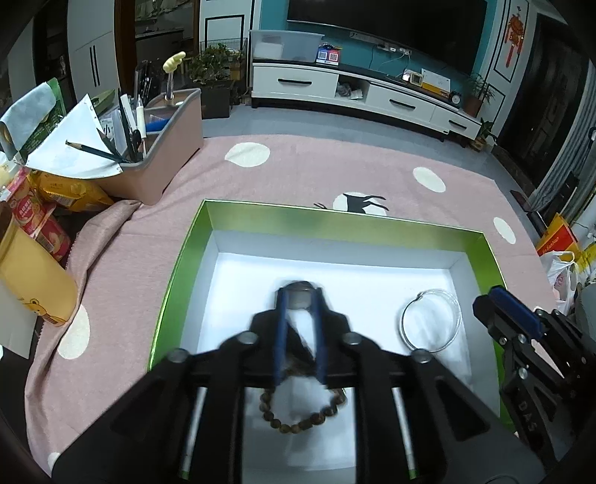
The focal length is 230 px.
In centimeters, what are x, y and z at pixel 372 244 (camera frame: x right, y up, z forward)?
(6.8, -0.7, 20.1)

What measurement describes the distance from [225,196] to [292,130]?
1215 millimetres

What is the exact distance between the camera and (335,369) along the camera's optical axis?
0.065 metres

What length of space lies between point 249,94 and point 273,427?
1.860 meters

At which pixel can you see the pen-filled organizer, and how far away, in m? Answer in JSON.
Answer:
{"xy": [164, 149], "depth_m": 0.243}

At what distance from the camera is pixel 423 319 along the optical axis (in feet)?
0.644

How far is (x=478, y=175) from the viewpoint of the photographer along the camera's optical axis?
0.414 meters

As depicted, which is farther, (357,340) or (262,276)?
(262,276)

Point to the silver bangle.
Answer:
(430,320)

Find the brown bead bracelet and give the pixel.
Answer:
(303, 424)

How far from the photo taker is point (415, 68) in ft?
4.506

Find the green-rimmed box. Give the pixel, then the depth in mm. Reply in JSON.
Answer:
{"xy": [178, 268], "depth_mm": 131}

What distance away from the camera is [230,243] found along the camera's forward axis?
208mm

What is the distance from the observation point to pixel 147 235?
226 millimetres

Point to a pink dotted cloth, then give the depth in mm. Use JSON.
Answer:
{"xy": [298, 171], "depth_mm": 322}

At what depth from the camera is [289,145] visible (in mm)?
360

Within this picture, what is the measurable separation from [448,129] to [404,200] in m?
1.901

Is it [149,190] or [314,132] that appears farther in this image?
[314,132]

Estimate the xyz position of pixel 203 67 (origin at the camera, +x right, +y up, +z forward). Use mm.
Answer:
(-688, 1238, 1234)

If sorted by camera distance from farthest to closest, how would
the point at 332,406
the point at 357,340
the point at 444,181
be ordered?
the point at 444,181
the point at 332,406
the point at 357,340

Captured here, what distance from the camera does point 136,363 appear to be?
0.462 feet

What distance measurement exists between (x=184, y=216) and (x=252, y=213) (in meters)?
0.122
